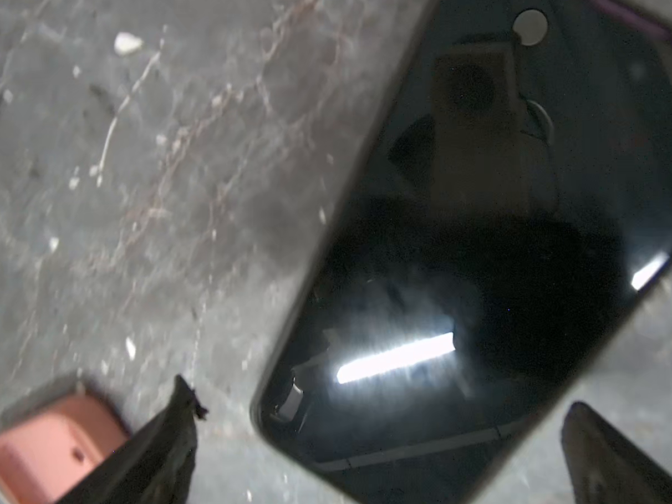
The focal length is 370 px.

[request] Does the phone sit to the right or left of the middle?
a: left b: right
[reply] b
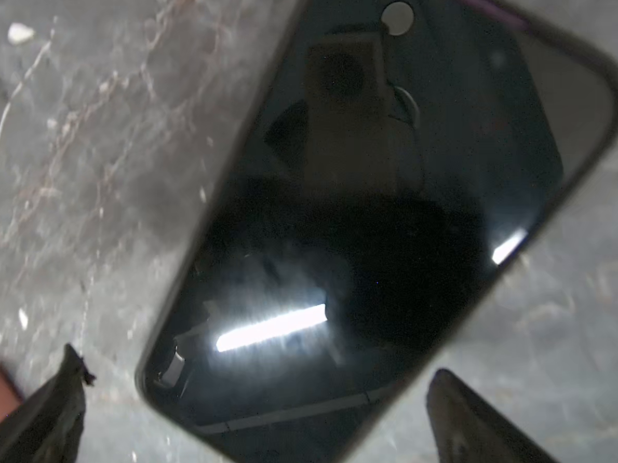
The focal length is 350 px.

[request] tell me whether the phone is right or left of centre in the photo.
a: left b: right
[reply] b
